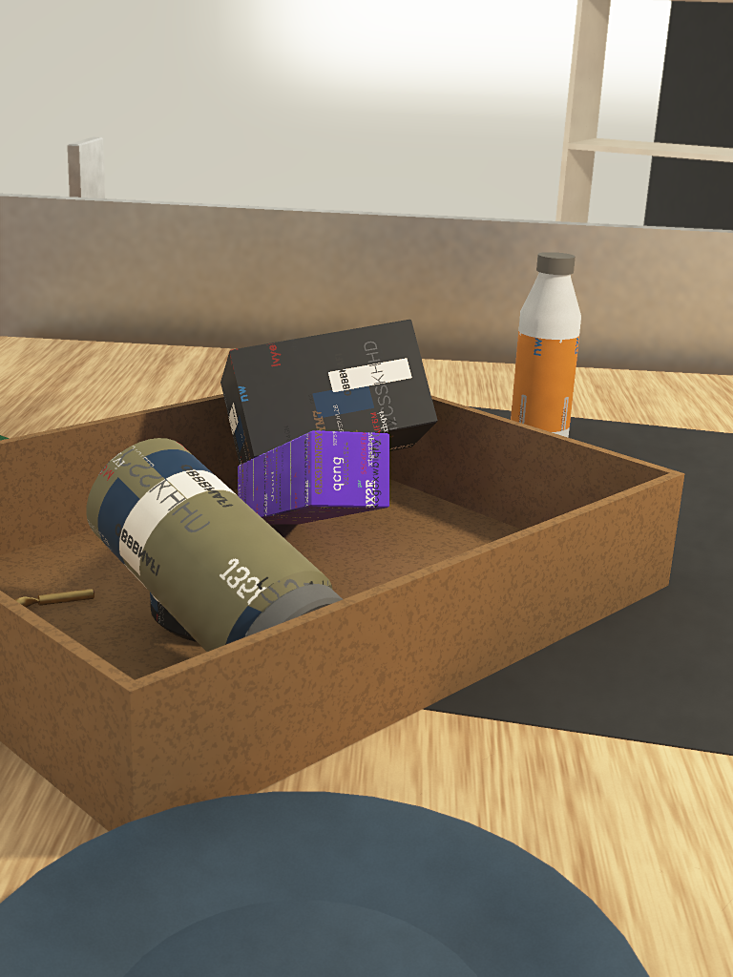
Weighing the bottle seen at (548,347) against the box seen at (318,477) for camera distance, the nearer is the box.
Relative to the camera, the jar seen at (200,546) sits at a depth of 57 cm.
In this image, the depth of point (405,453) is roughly 89 cm.
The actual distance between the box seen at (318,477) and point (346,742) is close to 14 cm.
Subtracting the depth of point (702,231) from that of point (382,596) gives -70 cm.
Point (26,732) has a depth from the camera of 54 cm.
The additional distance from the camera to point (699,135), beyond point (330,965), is 501 cm.
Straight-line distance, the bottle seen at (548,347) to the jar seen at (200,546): 48 cm.
